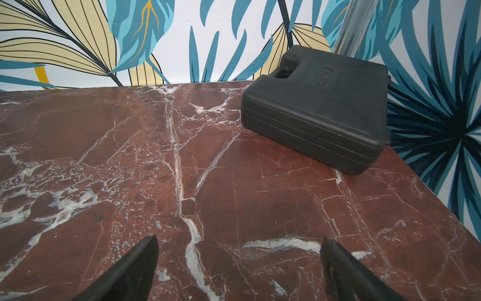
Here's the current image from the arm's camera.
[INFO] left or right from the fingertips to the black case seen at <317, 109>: Right.
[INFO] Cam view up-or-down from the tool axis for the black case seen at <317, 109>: Up.
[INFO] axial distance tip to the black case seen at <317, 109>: 16.0 cm.
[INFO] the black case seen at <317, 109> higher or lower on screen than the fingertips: Higher.
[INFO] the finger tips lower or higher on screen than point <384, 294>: Higher.
